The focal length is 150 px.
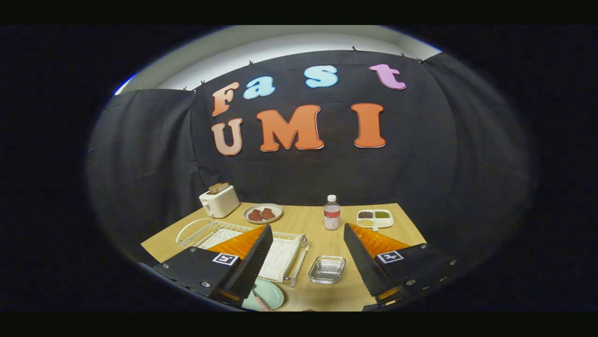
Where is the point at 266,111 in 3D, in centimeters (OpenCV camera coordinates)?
(-19.0, -37.4, 71.7)

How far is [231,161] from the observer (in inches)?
34.62

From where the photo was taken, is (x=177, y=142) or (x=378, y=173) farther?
(x=177, y=142)

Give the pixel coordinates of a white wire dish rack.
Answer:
(280, 253)

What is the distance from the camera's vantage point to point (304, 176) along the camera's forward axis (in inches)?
30.74

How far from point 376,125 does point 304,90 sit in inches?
15.39

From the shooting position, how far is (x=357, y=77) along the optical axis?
55.5 cm

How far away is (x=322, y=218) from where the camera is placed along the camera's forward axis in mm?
649

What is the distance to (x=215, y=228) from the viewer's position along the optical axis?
573 mm

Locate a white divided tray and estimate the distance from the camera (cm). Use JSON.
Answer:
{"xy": [374, 218], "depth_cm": 56.4}

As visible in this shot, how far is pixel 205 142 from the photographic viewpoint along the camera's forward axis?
0.894 metres

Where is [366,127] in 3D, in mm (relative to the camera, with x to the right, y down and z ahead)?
(289, -251, 633)

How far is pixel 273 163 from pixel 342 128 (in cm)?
40.9

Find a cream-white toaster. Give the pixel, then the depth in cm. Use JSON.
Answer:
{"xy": [219, 201], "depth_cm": 65.9}

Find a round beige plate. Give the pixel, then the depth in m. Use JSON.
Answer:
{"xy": [263, 214], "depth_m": 0.692}

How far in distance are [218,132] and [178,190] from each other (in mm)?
609

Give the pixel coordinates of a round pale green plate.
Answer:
(271, 295)

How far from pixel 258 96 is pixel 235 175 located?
1.848 ft

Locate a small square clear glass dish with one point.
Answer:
[327, 269]

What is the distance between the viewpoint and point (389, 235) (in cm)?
45.5

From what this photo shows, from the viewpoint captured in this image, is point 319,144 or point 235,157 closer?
point 319,144

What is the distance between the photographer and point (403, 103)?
542 mm

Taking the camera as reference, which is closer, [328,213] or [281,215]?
[328,213]
